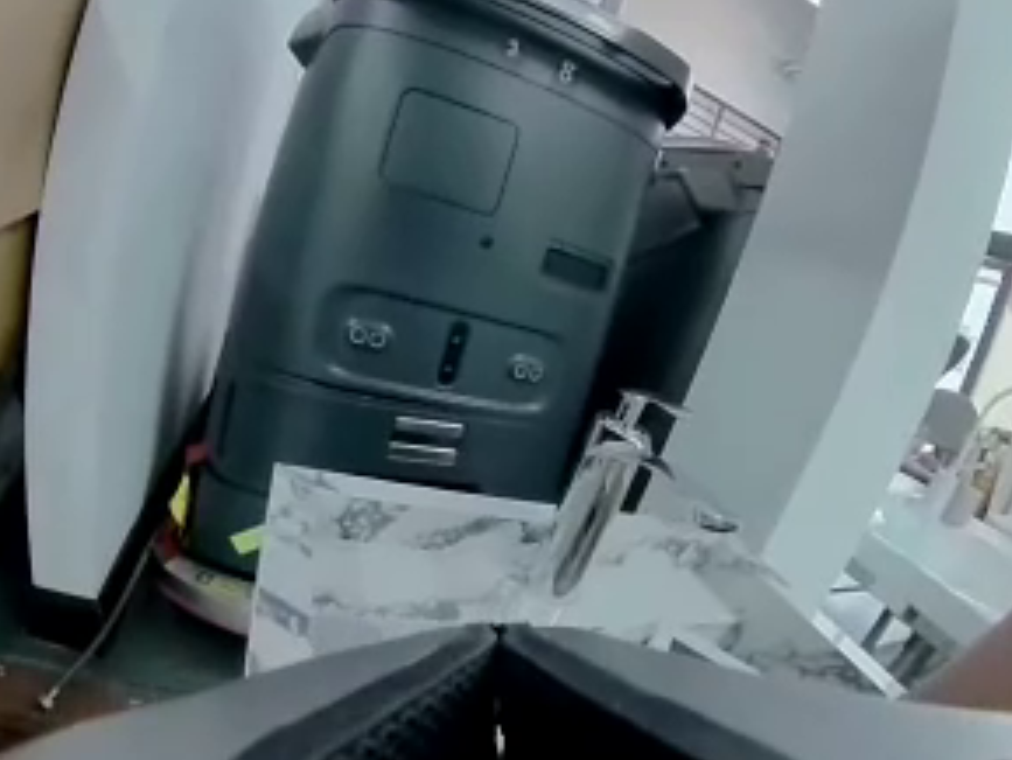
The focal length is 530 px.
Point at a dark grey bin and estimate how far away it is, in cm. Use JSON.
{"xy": [463, 253], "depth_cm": 67.0}
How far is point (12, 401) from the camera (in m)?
0.87
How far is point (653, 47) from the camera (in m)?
0.60
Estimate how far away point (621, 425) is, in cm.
36.3
